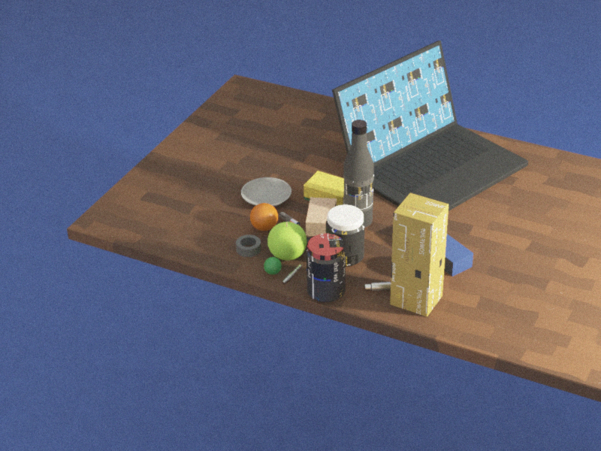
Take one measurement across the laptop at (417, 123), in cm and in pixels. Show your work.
Real size: about 34.7 cm
Edges: (384, 65), (463, 202)
Size in pixels = sqrt((463 - 384)^2 + (202 - 65)^2) = 158 px
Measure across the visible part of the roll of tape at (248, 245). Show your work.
Real size: about 4.8 cm
Edges: (236, 245), (260, 245)
Size in pixels = 260 - 236 = 24 px
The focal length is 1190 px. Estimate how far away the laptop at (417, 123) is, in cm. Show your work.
Depth = focal length * real size / size in pixels = 1190 * 34.7 / 158 = 261.3 cm
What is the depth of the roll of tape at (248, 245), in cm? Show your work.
Depth = focal length * real size / size in pixels = 1190 * 4.8 / 24 = 238.0 cm
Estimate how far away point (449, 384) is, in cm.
325.3
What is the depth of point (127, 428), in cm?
313.8
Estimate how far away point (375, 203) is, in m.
2.501
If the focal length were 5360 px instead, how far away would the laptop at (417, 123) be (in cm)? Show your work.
Depth = focal length * real size / size in pixels = 5360 * 34.7 / 158 = 1177.2 cm
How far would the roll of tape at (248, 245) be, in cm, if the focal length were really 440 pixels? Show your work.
Depth = focal length * real size / size in pixels = 440 * 4.8 / 24 = 88.0 cm
